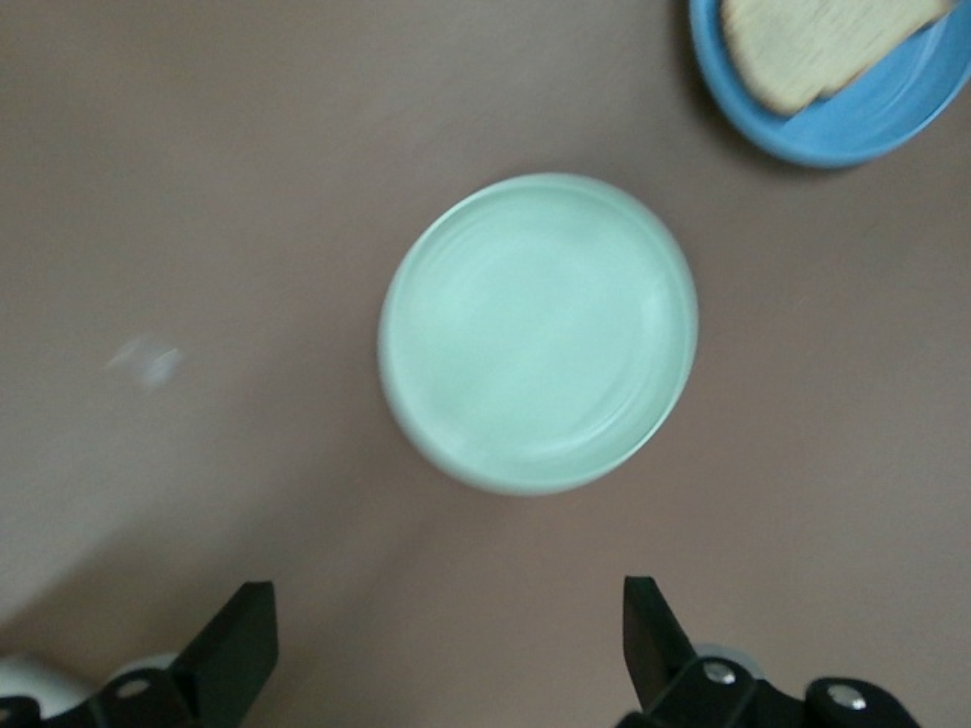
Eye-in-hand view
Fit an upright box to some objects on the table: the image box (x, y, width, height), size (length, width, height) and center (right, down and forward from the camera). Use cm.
mint green plate: [379, 174, 317, 320]; [20.3, 20.2, 1.8]; [3.5, -1.6, 38.7] cm

